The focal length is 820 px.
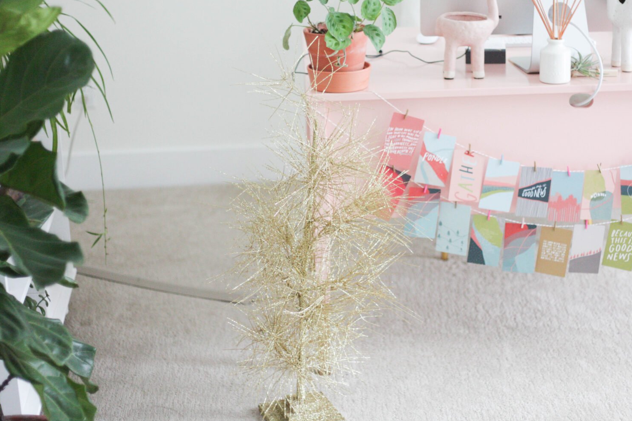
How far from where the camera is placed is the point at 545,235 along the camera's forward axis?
6.41 feet

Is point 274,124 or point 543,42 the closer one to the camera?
point 543,42

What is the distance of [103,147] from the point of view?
10.5 ft

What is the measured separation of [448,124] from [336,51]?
0.32 metres

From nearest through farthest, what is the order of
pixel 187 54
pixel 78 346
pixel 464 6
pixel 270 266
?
pixel 78 346 → pixel 270 266 → pixel 464 6 → pixel 187 54

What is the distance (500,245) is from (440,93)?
41 centimetres

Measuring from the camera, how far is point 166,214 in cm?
298

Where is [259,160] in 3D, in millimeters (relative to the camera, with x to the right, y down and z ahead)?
(-222, -200, 3252)

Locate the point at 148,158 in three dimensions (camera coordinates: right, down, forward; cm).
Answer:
(-65, -20, 322)

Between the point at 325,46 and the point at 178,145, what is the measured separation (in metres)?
1.52

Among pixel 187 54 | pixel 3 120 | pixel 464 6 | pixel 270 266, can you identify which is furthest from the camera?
pixel 187 54

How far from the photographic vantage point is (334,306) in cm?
169

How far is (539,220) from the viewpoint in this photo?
2.65 m

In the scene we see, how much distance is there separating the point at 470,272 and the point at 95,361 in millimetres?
1097

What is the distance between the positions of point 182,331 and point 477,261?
31.5 inches

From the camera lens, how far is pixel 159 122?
3184mm

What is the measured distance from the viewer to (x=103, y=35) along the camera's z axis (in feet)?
10.1

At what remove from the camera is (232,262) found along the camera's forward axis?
2573 mm

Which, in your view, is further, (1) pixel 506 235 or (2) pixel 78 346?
(1) pixel 506 235

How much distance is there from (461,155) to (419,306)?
1.81 feet

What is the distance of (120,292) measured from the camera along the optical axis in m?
2.42

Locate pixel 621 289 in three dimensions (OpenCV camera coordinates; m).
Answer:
(0.87, 0.23, 2.30)

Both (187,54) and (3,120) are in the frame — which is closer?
(3,120)
